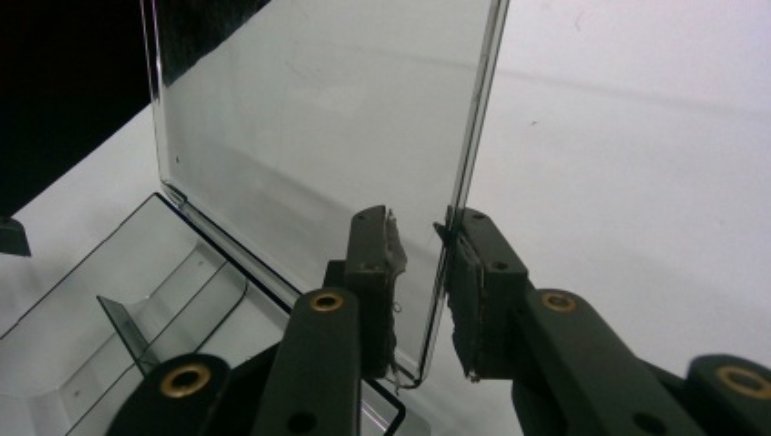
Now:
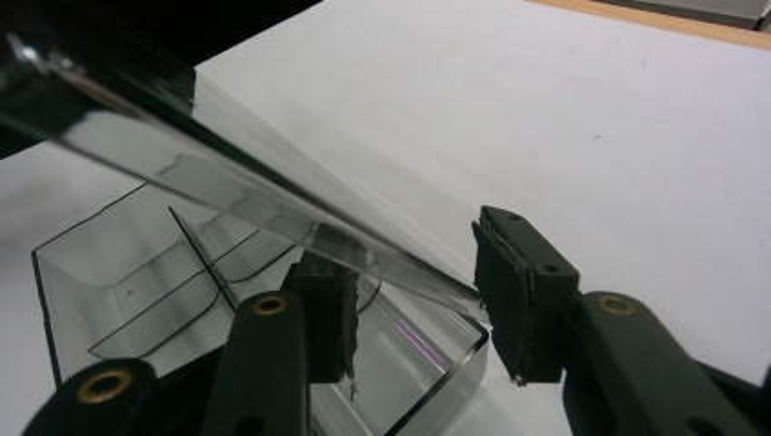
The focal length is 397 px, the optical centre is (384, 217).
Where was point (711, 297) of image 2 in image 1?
[674, 295]
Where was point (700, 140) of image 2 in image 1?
[646, 105]
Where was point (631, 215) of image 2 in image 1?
[579, 210]
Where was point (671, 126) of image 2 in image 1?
[613, 94]
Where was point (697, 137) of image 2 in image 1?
[642, 101]
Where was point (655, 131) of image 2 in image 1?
[596, 104]
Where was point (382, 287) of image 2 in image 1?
hidden
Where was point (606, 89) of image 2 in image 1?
[540, 64]
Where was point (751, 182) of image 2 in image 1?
[705, 146]
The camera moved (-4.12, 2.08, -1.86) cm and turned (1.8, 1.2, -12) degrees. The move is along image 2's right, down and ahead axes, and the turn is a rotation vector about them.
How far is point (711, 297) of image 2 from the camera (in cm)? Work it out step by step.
Match in image 1: (674, 295)
Lens distortion: small
Corrected for the turn = (674, 295) rotated by (-1.8, -1.2, 12) degrees = (640, 364)
Shift in x = 640 - 711 = -71 px
Pixels from centre = 640 - 384 = 256 px
Depth = (focal length * move right - pixels from centre * move ahead) / shift = (397 * (-4.12) - 256 * (-1.86)) / (-71) = (-1635.64 - (-476.16)) / (-71) = -1159.48 / (-71) = 16.3 cm
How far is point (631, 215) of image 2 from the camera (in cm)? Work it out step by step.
Match in image 1: (579, 210)
Lens distortion: small
Corrected for the turn = (579, 210) rotated by (-1.8, -1.2, 12) degrees = (565, 262)
Shift in x = 565 - 631 = -66 px
Pixels from centre = 565 - 384 = 181 px
Depth = (focal length * move right - pixels from centre * move ahead) / shift = (397 * (-4.12) - 181 * (-1.86)) / (-66) = (-1635.64 - (-336.66)) / (-66) = -1298.98 / (-66) = 19.7 cm
